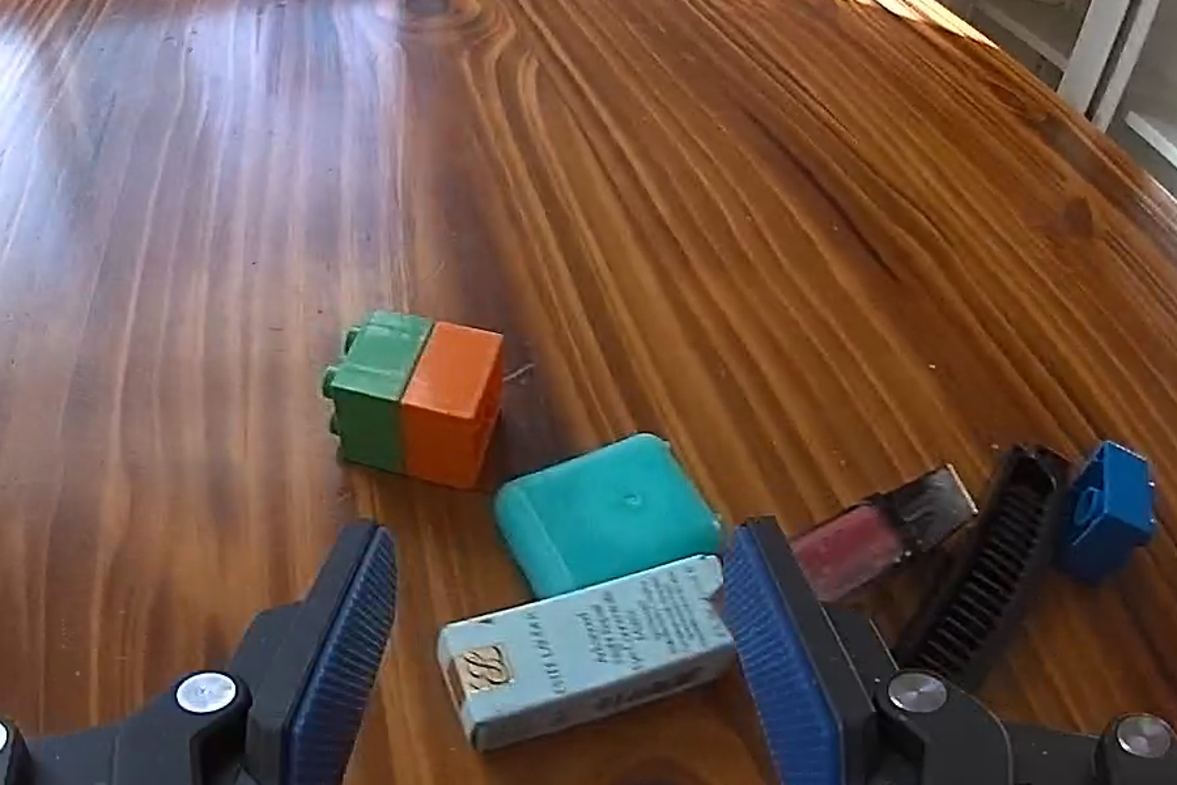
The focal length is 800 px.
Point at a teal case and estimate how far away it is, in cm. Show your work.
Position in the image: (620, 509)
Opposite edges: (505, 540), (695, 488)
Size in the image = √((695 − 505)² + (540 − 488)²) = 197 px
Real size ≈ 5.0 cm
Depth = focal length × real size / size in the image = 800 × 5.0 / 197 = 20.3 cm
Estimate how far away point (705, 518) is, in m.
0.196
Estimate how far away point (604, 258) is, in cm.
29.2
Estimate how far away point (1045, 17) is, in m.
1.304
